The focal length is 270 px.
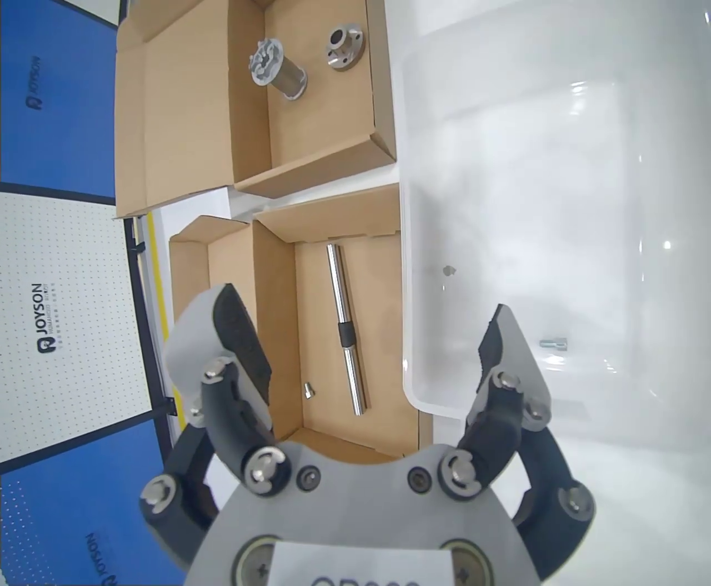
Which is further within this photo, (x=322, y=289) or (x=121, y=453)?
(x=121, y=453)

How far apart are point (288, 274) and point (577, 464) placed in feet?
1.334

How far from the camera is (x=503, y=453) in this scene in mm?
65

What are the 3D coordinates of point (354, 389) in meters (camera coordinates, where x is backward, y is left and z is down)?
(-0.356, -0.009, 0.126)

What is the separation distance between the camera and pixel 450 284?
289 mm

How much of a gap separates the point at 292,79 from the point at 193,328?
1.299ft

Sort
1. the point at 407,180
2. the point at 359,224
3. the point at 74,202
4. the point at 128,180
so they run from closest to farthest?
the point at 407,180, the point at 359,224, the point at 128,180, the point at 74,202

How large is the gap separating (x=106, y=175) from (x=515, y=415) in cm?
228.5

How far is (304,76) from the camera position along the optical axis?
0.361m

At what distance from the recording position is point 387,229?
31.2 centimetres

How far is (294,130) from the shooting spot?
0.385 meters

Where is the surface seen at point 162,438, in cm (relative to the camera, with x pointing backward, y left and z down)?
(-189.9, 138.4, 106.5)

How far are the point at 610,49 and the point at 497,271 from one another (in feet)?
0.721

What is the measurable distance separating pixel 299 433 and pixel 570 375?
1.130 ft

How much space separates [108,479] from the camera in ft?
5.092

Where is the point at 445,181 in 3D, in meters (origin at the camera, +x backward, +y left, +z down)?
(-0.282, -0.104, -0.123)

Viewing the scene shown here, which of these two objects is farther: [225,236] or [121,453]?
[121,453]

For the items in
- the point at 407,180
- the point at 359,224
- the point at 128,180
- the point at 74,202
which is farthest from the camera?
the point at 74,202

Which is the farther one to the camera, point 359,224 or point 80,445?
point 80,445

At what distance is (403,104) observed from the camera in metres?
0.240

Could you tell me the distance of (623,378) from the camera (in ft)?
0.724

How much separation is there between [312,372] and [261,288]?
0.481 ft

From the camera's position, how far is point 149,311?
73.75 inches
